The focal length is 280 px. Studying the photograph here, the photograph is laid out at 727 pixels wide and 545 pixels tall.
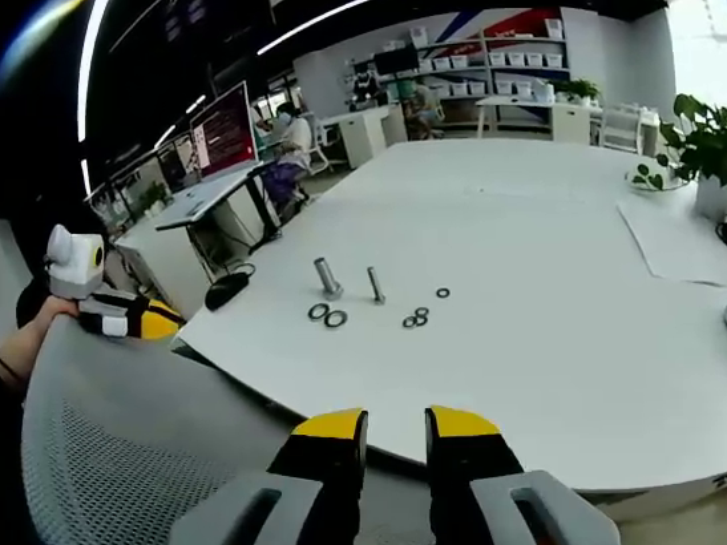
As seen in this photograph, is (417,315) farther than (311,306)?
No

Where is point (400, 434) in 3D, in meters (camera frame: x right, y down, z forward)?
(0.035, 0.159, 0.243)

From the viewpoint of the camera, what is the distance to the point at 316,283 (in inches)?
19.15

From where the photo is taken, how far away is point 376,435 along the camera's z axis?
9.79 inches

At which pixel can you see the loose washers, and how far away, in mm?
[327,318], 406 mm

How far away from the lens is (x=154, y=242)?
1.677 meters

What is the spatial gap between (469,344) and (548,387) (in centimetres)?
10.7

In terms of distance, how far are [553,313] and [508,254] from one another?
13.8cm

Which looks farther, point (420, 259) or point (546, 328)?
point (420, 259)

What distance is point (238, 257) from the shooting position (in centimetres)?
250.1

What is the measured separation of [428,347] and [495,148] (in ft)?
2.824

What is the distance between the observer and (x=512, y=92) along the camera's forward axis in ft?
12.695

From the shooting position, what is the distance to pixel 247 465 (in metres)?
0.233

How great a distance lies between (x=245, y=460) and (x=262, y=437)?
0.038 meters

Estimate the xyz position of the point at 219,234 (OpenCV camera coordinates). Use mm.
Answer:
(-1405, -381, 2479)

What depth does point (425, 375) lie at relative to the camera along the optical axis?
11.37 inches

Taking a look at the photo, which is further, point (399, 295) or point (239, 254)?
point (239, 254)

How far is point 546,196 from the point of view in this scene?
20.52 inches
